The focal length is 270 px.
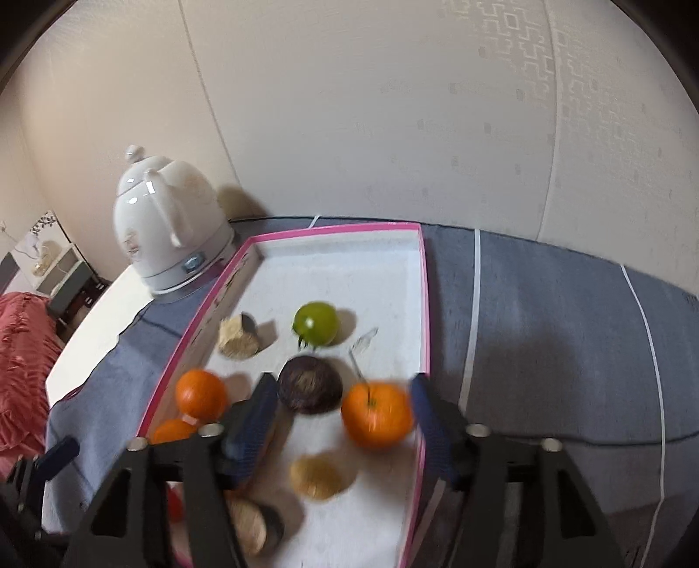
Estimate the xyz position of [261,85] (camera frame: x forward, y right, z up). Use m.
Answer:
(0.219, -0.096, 0.252)

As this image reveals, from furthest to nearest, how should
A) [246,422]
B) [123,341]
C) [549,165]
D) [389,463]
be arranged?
[123,341]
[549,165]
[389,463]
[246,422]

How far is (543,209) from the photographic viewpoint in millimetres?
217

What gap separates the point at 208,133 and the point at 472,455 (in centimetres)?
42.8

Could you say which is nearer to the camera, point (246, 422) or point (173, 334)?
point (246, 422)

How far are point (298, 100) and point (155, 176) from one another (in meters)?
0.169

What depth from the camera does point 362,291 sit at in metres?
0.232

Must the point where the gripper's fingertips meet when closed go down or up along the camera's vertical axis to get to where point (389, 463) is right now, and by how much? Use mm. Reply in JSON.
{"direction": "down", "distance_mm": 52}

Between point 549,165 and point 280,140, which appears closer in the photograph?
point 549,165

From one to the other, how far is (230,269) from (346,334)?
0.136 m

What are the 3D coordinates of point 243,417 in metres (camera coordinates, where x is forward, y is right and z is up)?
(0.079, -0.034, -0.037)

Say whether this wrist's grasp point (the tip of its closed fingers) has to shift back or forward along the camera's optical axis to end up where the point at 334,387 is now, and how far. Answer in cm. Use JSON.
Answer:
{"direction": "forward", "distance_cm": 2.3}

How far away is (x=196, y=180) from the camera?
25.3 cm

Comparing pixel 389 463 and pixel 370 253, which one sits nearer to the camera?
pixel 389 463

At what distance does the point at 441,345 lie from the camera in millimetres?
182

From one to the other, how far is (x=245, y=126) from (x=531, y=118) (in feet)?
1.057

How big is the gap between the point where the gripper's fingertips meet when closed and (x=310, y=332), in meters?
0.059

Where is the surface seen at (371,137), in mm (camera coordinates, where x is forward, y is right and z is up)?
(239, 28, 175)

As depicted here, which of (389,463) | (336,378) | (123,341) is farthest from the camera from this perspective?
(123,341)

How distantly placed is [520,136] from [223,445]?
30.9 centimetres

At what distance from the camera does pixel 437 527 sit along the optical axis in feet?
0.328

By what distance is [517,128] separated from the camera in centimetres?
17.3

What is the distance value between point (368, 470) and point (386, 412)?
1.57 inches

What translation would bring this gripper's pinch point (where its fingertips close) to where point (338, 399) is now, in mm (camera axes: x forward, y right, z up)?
(26, -5, -19)

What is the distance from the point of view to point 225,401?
0.156 meters

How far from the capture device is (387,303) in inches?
8.60

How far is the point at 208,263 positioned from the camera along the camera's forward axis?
289 mm
